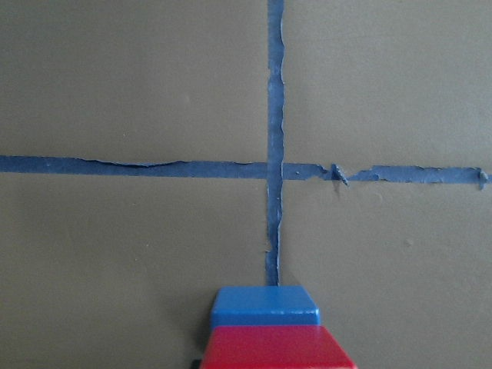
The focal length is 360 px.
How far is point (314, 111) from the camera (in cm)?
21.6
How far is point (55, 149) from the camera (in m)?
0.212
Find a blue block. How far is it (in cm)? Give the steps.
Position in the image: (269, 305)
Opposite edges: (213, 308), (314, 304)
Span in pixels = √((314 − 213)² + (308 − 304)²) = 101 px
Physical span ≈ 4.8 cm
Distance = focal length × physical span / span in pixels = 360 × 4.8 / 101 = 17.1 cm
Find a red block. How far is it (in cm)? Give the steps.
Position in the image: (258, 346)
Opposite edges: (207, 347), (340, 347)
Span in pixels = 340 − 207 = 133 px
Physical span ≈ 5.1 cm
Distance = focal length × physical span / span in pixels = 360 × 5.1 / 133 = 13.8 cm
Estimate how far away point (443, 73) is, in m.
0.219
